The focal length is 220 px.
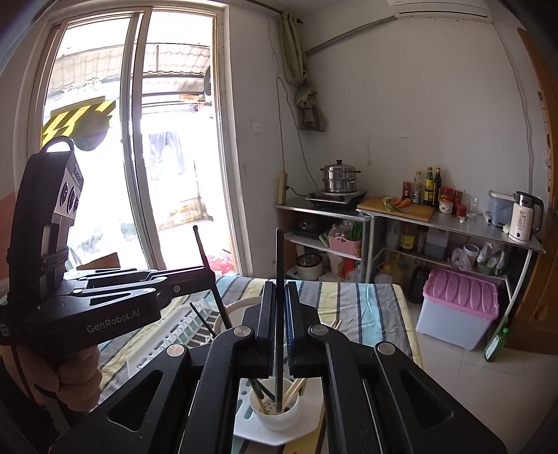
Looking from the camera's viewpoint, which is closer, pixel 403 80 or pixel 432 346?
pixel 432 346

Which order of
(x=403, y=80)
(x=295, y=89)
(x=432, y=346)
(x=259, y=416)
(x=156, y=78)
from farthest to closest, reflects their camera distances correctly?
(x=156, y=78)
(x=295, y=89)
(x=403, y=80)
(x=432, y=346)
(x=259, y=416)

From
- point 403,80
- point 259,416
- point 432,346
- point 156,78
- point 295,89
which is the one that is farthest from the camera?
point 156,78

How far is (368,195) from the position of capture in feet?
5.039

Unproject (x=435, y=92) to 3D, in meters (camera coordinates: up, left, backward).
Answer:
(0.961, -1.076, -0.910)

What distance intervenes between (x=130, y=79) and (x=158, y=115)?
6.317ft

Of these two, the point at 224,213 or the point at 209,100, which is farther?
the point at 209,100

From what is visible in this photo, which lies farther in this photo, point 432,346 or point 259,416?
point 432,346

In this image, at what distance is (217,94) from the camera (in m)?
1.208

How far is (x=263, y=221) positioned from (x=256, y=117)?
757mm

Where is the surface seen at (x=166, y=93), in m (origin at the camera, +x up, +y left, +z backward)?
(1.959, 1.538, -2.211)

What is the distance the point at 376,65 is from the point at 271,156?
113.0cm

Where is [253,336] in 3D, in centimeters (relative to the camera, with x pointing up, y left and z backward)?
(-3.8, 0.9, -7.4)

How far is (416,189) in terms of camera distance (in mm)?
1226

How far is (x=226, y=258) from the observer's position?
7.417ft

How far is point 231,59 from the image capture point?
1.078 m

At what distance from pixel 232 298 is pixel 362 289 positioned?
35.4 centimetres

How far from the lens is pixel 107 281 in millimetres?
123

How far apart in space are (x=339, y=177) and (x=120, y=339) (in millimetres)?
1428

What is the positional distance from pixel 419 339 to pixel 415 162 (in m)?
1.177

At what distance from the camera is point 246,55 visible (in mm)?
1124

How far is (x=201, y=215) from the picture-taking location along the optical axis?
3.416m

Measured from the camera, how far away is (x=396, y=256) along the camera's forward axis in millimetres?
1394
